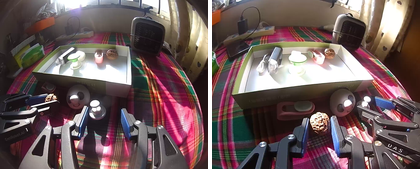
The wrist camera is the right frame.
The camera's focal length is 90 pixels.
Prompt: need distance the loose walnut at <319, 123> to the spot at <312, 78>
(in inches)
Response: That's roughly 3.9 in.

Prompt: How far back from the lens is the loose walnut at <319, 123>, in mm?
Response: It's roughly 103 mm from the lens.

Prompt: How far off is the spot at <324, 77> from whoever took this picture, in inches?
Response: Its depth is about 7.6 in.

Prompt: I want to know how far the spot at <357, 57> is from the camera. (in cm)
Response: I'd say 31.8 cm.

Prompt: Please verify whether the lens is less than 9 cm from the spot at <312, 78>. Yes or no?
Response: No

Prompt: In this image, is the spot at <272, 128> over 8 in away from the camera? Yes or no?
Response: No

